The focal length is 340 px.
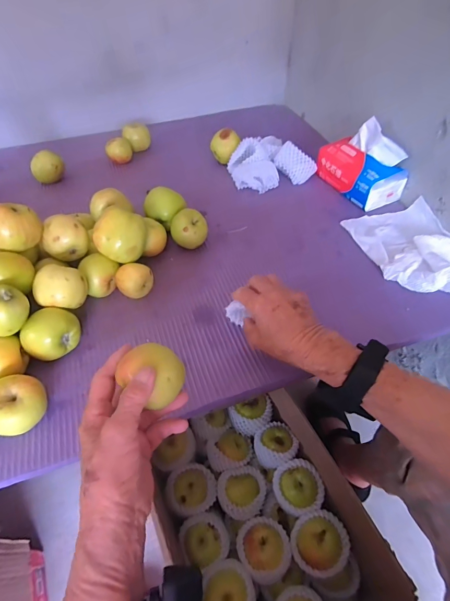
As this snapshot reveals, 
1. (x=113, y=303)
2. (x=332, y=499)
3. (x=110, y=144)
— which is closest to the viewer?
(x=113, y=303)

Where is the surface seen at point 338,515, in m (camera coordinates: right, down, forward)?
(0.184, 0.348, 0.546)

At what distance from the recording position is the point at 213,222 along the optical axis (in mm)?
635

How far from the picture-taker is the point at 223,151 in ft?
2.336

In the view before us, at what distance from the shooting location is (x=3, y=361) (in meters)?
0.395

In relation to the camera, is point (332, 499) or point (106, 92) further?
point (106, 92)

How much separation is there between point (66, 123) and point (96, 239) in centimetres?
49.6

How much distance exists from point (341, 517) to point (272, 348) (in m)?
0.362

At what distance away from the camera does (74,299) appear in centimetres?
43.6

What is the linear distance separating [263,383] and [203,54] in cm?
78.4

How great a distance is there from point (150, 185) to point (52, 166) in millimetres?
197

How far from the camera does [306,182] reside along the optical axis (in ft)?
2.249

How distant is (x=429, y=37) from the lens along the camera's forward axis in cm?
50.4

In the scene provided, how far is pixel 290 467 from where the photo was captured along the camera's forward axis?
22.95 inches

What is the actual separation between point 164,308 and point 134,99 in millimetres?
593

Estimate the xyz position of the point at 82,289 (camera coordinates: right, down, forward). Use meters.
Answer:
(-0.189, -0.014, 0.444)

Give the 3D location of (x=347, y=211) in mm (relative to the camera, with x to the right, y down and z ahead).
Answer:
(229, -166, 628)

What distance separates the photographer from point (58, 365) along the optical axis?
438 mm

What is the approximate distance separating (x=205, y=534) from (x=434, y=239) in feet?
1.947

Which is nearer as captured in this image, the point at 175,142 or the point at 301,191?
the point at 301,191

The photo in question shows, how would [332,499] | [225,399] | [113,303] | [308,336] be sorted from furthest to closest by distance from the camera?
[332,499], [113,303], [225,399], [308,336]

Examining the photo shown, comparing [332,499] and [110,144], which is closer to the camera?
[332,499]

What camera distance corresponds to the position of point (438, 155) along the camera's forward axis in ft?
1.784
